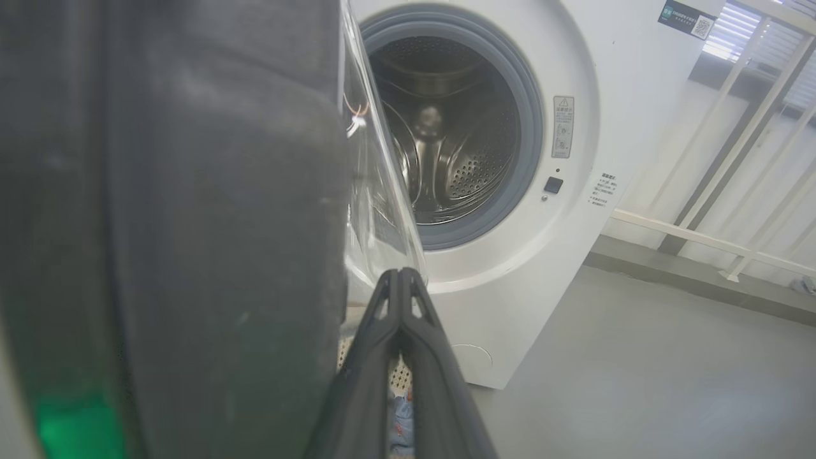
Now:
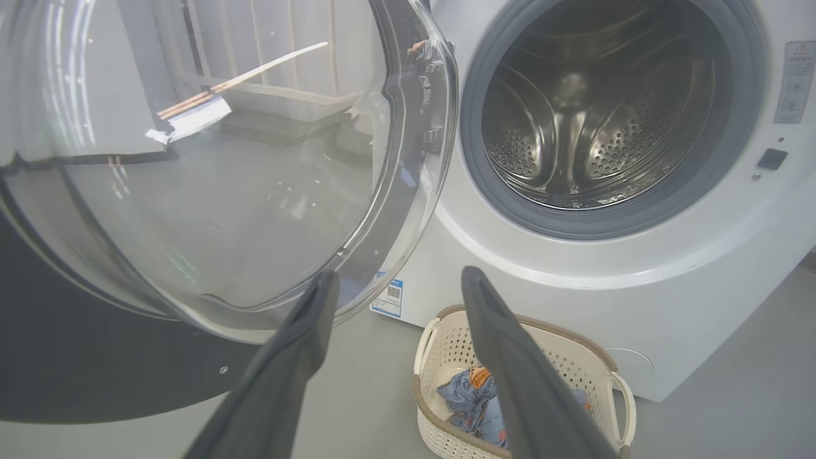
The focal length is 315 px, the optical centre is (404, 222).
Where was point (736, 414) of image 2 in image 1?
[563, 394]
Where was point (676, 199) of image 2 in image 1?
[491, 215]
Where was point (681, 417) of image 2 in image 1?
[519, 401]
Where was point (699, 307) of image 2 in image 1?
[516, 304]
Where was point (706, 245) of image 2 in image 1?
[516, 252]
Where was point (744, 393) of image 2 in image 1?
[570, 375]
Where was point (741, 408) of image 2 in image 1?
[567, 388]
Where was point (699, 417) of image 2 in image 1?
[533, 400]
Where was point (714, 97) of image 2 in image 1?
[512, 135]
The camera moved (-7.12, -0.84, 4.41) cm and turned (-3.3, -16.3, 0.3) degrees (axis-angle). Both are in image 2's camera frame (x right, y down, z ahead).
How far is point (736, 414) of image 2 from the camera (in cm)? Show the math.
Same point in image 1: (563, 394)
Lens distortion: too large to triangulate
Depth ≈ 52.5 cm
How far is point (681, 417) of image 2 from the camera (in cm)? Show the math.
Same point in image 1: (519, 401)
Lens distortion: too large to triangulate
Depth ≈ 51.8 cm
